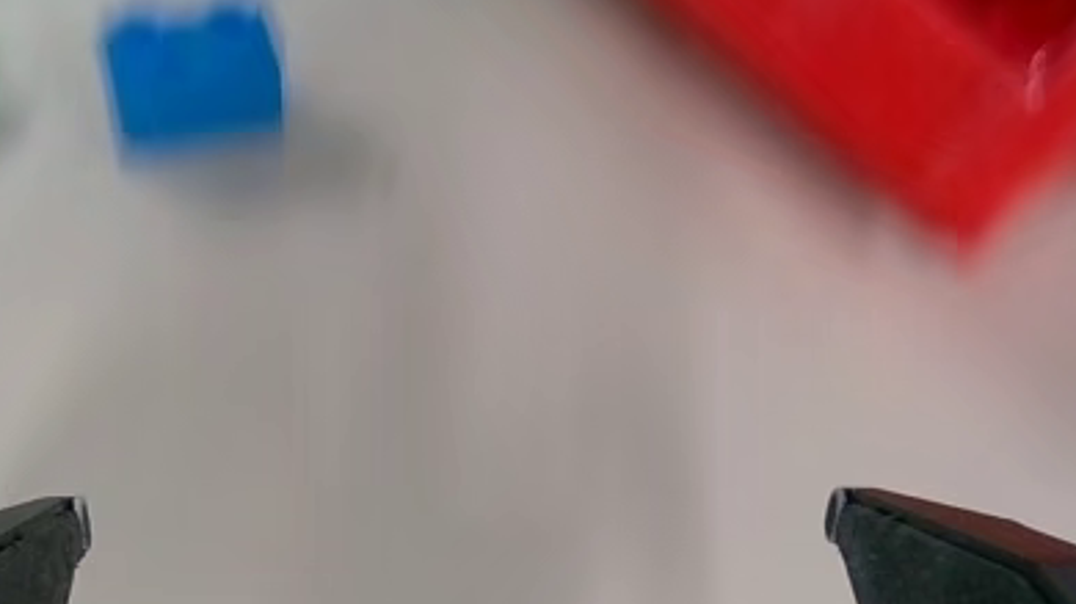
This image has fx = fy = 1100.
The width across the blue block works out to 33mm.
